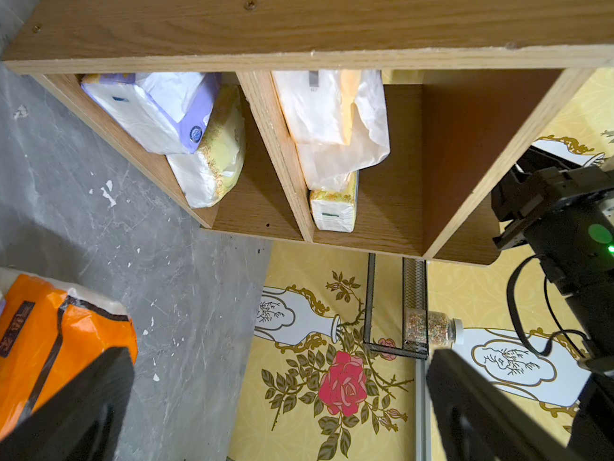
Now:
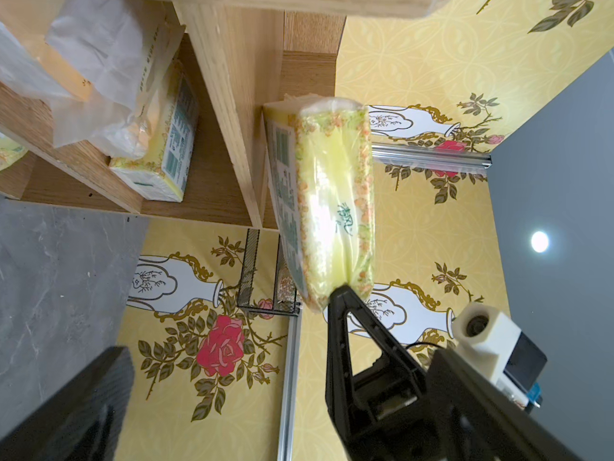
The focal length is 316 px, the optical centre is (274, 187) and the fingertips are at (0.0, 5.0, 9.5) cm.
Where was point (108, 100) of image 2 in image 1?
[367, 143]
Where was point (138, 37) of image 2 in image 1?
[381, 93]
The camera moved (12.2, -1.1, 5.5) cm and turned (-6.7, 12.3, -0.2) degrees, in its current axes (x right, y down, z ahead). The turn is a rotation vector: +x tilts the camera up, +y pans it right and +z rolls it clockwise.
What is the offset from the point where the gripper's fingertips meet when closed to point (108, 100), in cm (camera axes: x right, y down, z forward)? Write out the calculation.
Match in image 1: (367, 143)
Lens distortion: small
Corrected for the turn = (367, 143) rotated by (6.7, -12.3, 0.2) degrees = (298, 107)
Parallax in x = 298 - 108 = 190 px
Pixels from centre = 298 - 274 = 24 px
Depth = (focal length * move right - pixels from centre * move ahead) / parallax = (316 * 12.2 - 24 * 5.5) / 190 = (3855.2 - 132) / 190 = 3723.2 / 190 = 19.6 cm
Right of the camera ≈ -10.3 cm
Down from the camera ≈ -5.1 cm
Offset = (right, down, depth) - fingertips = (-10.3, -5.1, 19.6) - (0.0, 5.0, 9.5) = (-10.3, -10.1, 10.1) cm
Would the fingertips close on that exact spot? no
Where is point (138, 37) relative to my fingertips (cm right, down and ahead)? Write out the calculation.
Match in image 1: (381, 93)
Lens distortion: small
Corrected for the turn = (381, 93) rotated by (6.7, -12.3, 0.2) degrees = (313, 57)
Parallax in x = 313 - 138 = 175 px
Pixels from centre = 313 - 274 = 39 px
Depth = (focal length * move right - pixels from centre * move ahead) / parallax = (316 * 12.2 - 39 * 5.5) / 175 = (3855.2 - 214.5) / 175 = 3640.7 / 175 = 20.8 cm
Right of the camera ≈ -9.1 cm
Down from the camera ≈ -9.3 cm
Offset = (right, down, depth) - fingertips = (-9.1, -9.3, 20.8) - (0.0, 5.0, 9.5) = (-9.1, -14.3, 11.3) cm
Would the fingertips close on that exact spot? no
